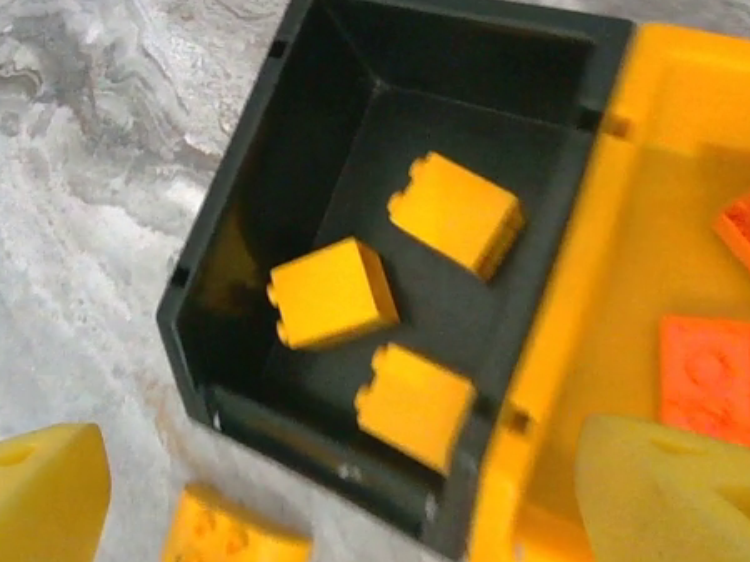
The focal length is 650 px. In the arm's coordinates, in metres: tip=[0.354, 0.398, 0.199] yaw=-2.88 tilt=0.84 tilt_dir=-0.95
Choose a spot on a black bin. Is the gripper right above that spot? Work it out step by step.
Black bin: pixel (282, 137)
Spot straight below the gripper: (472, 438)
Offset right in the image ≈ -0.065 m
Offset up in the image ≈ 0.110 m
Image right, in the arm's axes = (cos(yaw), sin(yaw)) = (cos(-2.88), sin(-2.88)) = (-0.966, -0.259)
Image up, in the arm's axes = (-sin(yaw), cos(yaw)) = (0.259, -0.966)
Move = offset right × image right + offset up × image up = -0.065 × (-0.966, -0.259) + 0.110 × (0.259, -0.966) = (0.091, -0.089) m
New position = tip + move = (0.354, 0.398) + (0.091, -0.089) = (0.445, 0.309) m
Length of the move = √(0.091² + (-0.089)²) = 0.127 m
Lined up (within 0.02 m)? 0.127 ≥ 0.02, so no
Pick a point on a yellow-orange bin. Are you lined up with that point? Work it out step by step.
Yellow-orange bin: pixel (734, 87)
Spot straight below the gripper: (472, 438)
Offset right in the image ≈ 0.085 m
Offset up in the image ≈ 0.095 m
Image right, in the arm's axes = (cos(yaw), sin(yaw)) = (cos(-2.88), sin(-2.88)) = (-0.966, -0.259)
Image up, in the arm's axes = (-sin(yaw), cos(yaw)) = (0.259, -0.966)
Move = offset right × image right + offset up × image up = 0.085 × (-0.966, -0.259) + 0.095 × (0.259, -0.966) = (-0.058, -0.114) m
New position = tip + move = (0.354, 0.398) + (-0.058, -0.114) = (0.296, 0.284) m
Length of the move = √((-0.058)² + (-0.114)²) = 0.128 m
Lined up (within 0.02 m)? 0.128 ≥ 0.02, so no
